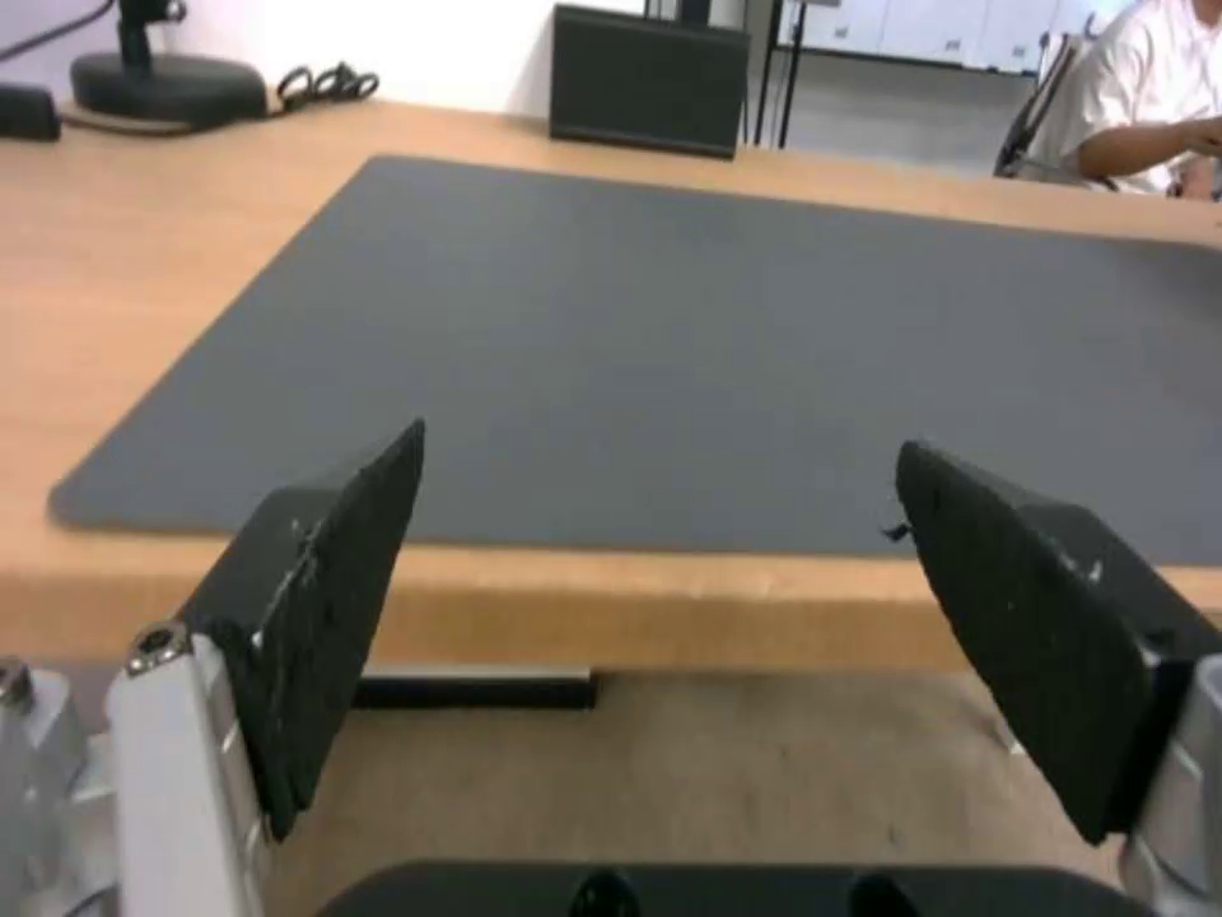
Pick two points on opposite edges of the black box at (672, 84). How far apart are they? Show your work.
Physical size ≈ 20.1 cm
Opposite edges: (553, 70), (744, 93)
Apparent size = √((744 - 553)² + (93 - 70)²) = 192 px
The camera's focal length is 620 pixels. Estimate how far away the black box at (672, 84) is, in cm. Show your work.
Distance from the camera = focal length × physical size / apparent size = 620 × 20.1 / 192 = 64.9 cm
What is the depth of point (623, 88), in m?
0.640
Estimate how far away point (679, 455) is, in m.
0.240
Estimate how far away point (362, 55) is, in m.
0.719
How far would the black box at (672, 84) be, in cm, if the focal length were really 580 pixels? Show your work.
Distance from the camera = focal length × physical size / apparent size = 580 × 20.1 / 192 = 60.7 cm
